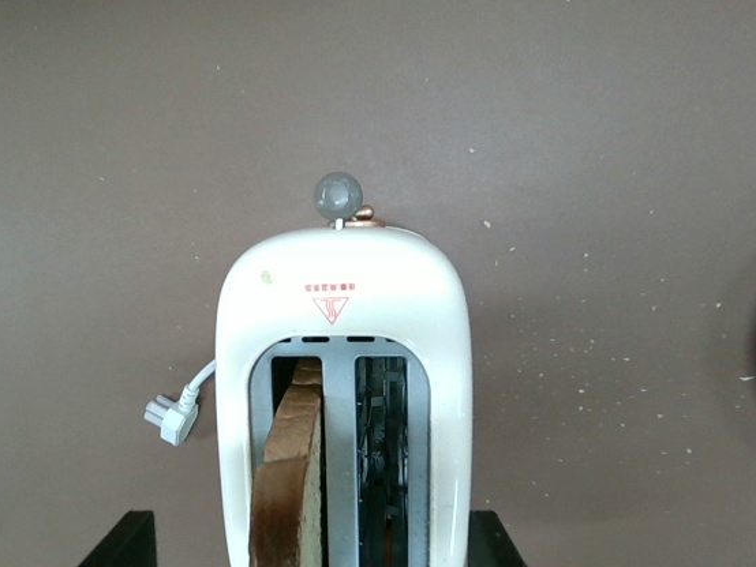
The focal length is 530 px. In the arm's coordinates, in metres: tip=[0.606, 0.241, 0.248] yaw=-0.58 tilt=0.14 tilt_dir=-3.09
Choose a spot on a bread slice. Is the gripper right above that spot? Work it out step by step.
Bread slice: at (285, 487)
Going straight down, the gripper lands at: (349, 412)
Offset right in the image: about -0.017 m
Offset up in the image: about -0.007 m
Image right, in the arm's axes = (cos(yaw), sin(yaw)) = (cos(-0.58), sin(-0.58)) = (0.836, -0.548)
Image up, in the arm's axes = (-sin(yaw), cos(yaw)) = (0.548, 0.836)
Move = offset right * image right + offset up * image up = -0.017 * (0.836, -0.548) + (-0.007) * (0.548, 0.836) = (-0.018, 0.003) m
Target = tip + move = (0.606, 0.241) + (-0.018, 0.003) = (0.588, 0.244) m
Length of the move = sqrt((-0.018)^2 + 0.003^2) = 0.018 m
Lined up (within 0.02 m)? 0.018 < 0.02, so yes
